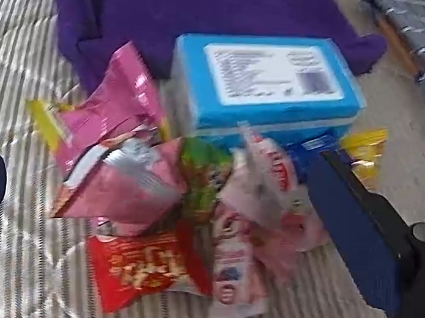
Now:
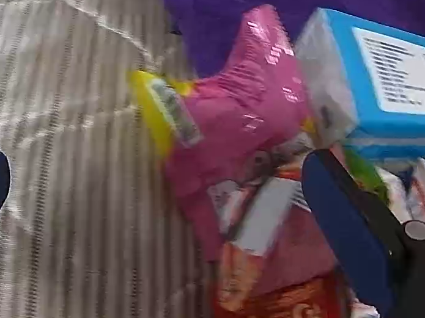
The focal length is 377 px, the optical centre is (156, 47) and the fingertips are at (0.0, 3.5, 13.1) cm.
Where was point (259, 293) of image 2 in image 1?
[116, 238]
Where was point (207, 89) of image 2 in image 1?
[83, 107]
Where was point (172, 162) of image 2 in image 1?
[57, 156]
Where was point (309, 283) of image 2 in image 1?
[162, 233]
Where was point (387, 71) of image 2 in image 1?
[234, 74]
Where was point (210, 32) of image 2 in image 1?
[99, 68]
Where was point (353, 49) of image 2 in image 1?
[201, 62]
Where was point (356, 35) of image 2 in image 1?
[207, 51]
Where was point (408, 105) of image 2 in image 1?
[255, 97]
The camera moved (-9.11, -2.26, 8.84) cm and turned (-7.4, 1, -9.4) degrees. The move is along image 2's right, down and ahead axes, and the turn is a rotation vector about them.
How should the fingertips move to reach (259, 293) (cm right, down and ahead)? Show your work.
Same point in image 1: (116, 238)
Lens distortion: too large to triangulate
Depth: about 14.0 cm
Right of the camera: about 4.7 cm
Down from the camera: about 11.2 cm
Offset = (right, down, depth) - fingertips = (4.7, 11.2, 14.0) - (0.0, 3.5, 13.1) = (4.7, 7.7, 0.9) cm
Between the fingers? no
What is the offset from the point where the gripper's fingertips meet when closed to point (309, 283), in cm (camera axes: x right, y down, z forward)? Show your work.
Same point in image 1: (162, 233)
Lens distortion: too large to triangulate
Depth: about 14.6 cm
Right of the camera: about 7.5 cm
Down from the camera: about 11.5 cm
Offset = (right, down, depth) - fingertips = (7.5, 11.5, 14.6) - (0.0, 3.5, 13.1) = (7.5, 8.0, 1.5) cm
Between the fingers? no
